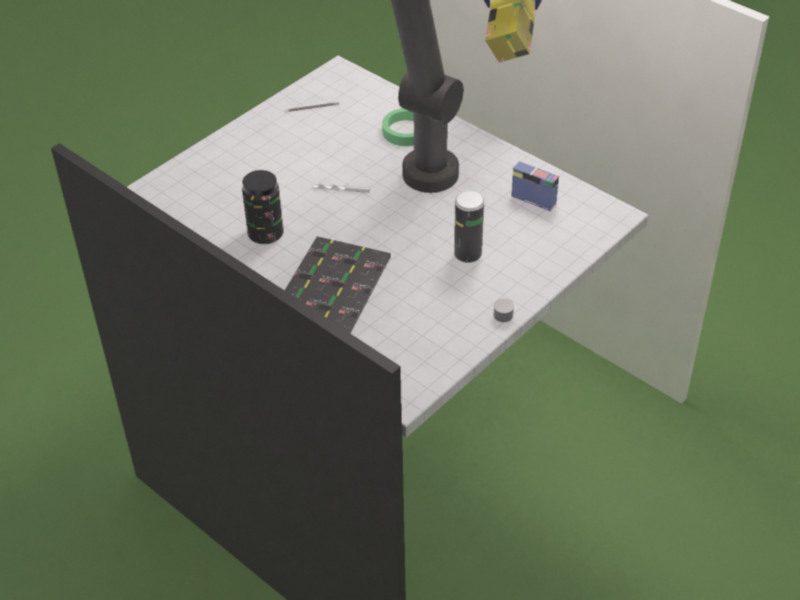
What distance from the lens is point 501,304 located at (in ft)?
7.37

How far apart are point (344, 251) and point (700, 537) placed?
112.6cm

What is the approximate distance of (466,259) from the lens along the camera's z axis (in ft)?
7.70

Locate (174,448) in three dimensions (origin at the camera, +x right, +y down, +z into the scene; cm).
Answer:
(-48.5, 31.9, 275.6)

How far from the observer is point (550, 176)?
2.42 meters

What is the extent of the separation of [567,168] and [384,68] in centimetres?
138.1

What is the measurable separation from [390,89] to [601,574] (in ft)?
3.79

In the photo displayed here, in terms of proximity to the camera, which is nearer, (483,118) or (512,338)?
(512,338)

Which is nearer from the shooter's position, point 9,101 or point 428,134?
point 428,134

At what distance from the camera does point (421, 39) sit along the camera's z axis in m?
2.23

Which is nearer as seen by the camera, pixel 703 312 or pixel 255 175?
pixel 255 175

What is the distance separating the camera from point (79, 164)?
231.2 centimetres

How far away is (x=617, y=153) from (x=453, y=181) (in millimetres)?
524

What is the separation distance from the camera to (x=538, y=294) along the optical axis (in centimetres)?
229.8

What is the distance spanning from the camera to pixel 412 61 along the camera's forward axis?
7.492 feet

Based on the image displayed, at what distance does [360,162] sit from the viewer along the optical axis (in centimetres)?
257.5

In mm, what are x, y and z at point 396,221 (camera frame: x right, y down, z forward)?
(-7, -150, 2445)
